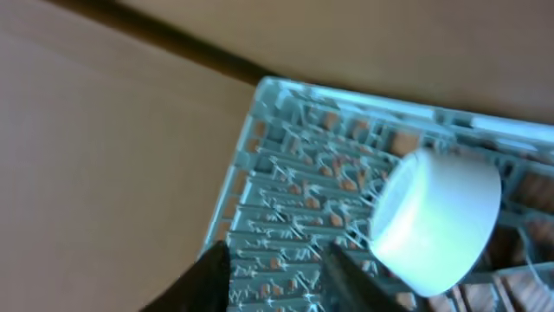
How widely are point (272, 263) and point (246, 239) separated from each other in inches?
2.39

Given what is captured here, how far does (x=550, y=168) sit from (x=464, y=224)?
11.0 cm

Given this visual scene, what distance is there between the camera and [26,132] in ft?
1.339

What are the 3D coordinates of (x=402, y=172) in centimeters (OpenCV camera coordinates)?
(10.9, 1.5, 23.7)

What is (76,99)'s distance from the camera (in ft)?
1.391

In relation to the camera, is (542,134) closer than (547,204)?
Yes

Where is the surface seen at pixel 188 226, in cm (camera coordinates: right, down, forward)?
(-18.0, 15.0, 58.3)

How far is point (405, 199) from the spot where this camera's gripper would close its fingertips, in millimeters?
165

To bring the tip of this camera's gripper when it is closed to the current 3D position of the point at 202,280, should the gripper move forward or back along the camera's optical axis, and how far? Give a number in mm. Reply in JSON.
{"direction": "back", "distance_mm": 27}

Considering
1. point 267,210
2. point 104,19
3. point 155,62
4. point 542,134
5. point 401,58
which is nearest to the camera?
point 542,134

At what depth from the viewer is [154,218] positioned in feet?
1.783

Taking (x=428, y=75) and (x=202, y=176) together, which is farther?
(x=202, y=176)

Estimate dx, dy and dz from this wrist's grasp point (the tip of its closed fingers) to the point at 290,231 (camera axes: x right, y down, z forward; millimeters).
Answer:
(26, 93, 371)

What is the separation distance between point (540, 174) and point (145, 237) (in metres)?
0.587

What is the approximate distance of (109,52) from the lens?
1.395ft

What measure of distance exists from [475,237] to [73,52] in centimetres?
52.0

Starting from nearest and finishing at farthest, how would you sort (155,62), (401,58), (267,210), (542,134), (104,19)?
(542,134) → (401,58) → (104,19) → (155,62) → (267,210)

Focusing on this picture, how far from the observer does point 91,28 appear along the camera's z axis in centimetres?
40.5

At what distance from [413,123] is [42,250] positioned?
23.28 inches

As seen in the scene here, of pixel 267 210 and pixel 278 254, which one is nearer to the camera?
pixel 278 254

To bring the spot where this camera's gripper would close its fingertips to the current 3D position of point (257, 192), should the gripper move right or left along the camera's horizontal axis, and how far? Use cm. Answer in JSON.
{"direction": "left", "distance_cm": 3.3}

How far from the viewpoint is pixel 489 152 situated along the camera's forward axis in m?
0.254

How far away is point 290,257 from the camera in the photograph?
449mm

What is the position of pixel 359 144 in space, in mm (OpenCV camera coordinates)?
(117, -14, 386)

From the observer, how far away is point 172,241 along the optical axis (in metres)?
0.577

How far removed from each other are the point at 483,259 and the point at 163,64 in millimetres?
495

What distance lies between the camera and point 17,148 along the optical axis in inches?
16.12
